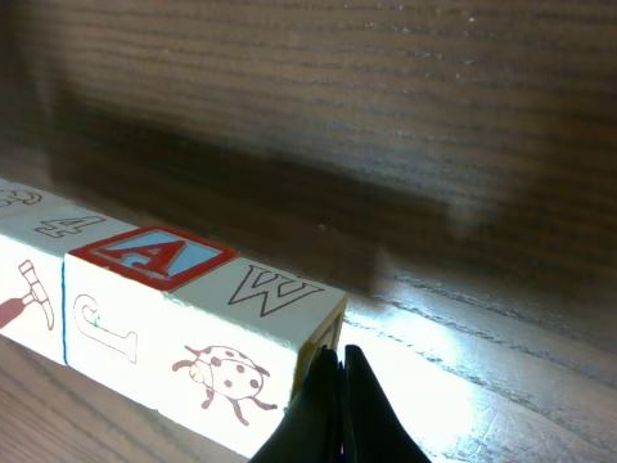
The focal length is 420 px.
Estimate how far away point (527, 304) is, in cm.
11.0
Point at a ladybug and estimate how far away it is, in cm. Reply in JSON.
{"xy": [225, 371], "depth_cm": 8.8}
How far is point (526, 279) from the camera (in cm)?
10.9
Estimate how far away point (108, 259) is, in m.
0.102
